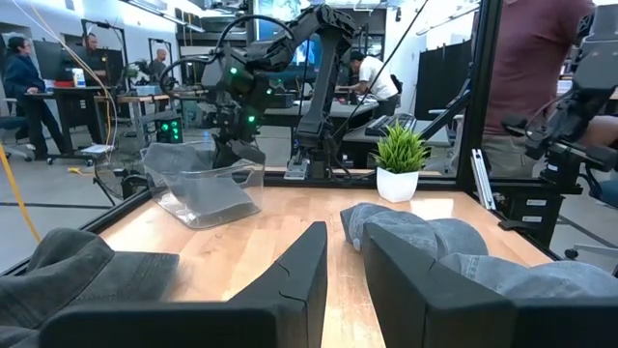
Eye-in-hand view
| pixel (78, 257) distance from viewpoint (inches) | 14 |
| pixel (383, 247) camera range (inches) | 3 |
| pixel (66, 266) depth (inches) | 13 |
| larger camera distance pixel (1, 197) or pixel (127, 87) | pixel (127, 87) |
| pixel (291, 200) depth value (inches) | 27 |
| distance between pixel (78, 257) and pixel (291, 200) (inches) | 16 |
